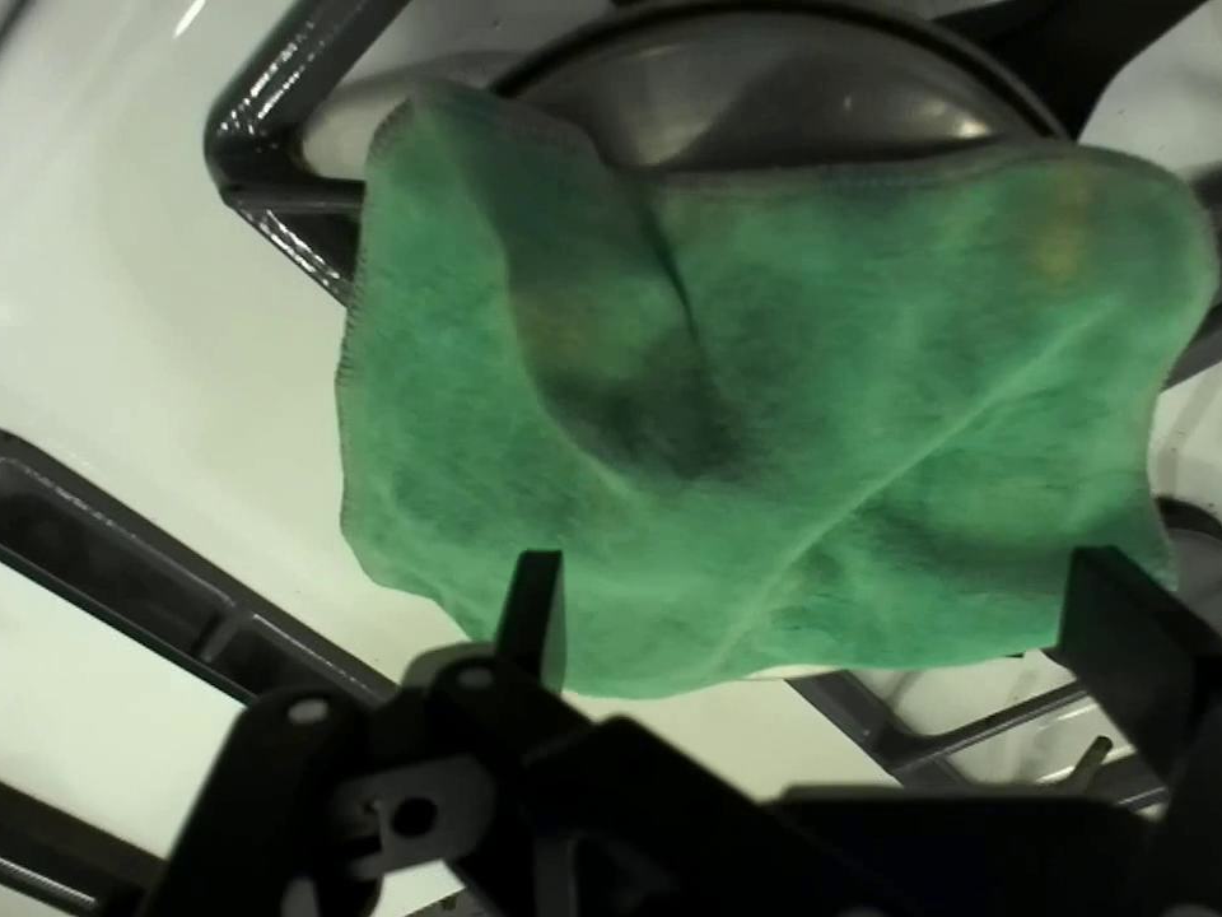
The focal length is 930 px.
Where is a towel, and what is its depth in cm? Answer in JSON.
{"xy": [791, 395], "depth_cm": 16.1}
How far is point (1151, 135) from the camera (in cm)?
26.2
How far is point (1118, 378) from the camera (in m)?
0.176
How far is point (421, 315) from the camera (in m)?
0.162
